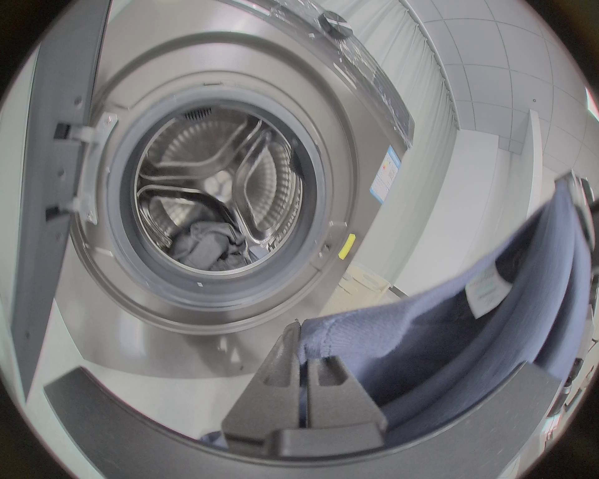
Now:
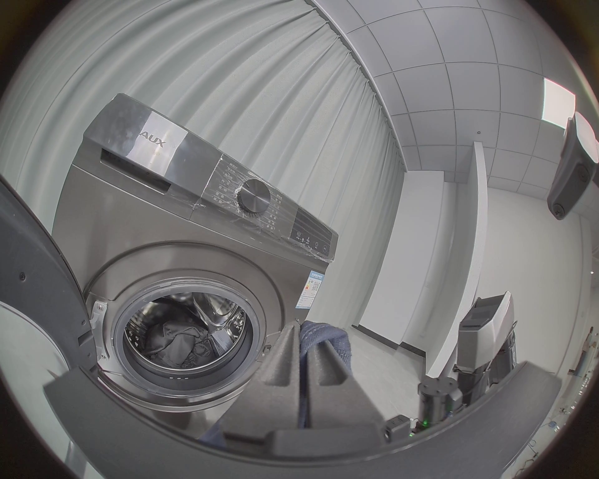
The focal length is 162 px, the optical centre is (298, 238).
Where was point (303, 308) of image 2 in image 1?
[376, 198]
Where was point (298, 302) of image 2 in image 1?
[373, 184]
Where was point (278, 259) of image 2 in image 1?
[358, 104]
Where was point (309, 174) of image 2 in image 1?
hidden
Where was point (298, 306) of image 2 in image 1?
[372, 190]
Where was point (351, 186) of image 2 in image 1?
hidden
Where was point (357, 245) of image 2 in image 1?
[407, 193]
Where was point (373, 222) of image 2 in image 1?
[424, 173]
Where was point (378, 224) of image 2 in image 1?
[428, 176]
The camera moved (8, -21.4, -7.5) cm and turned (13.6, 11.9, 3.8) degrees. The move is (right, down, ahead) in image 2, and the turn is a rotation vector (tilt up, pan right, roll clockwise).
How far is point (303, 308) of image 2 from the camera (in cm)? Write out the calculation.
Match in image 1: (376, 198)
Lens distortion: too large to triangulate
Estimated depth ≈ 43.5 cm
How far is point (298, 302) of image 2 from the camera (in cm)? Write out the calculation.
Match in image 1: (373, 184)
Lens distortion: too large to triangulate
Estimated depth ≈ 41.9 cm
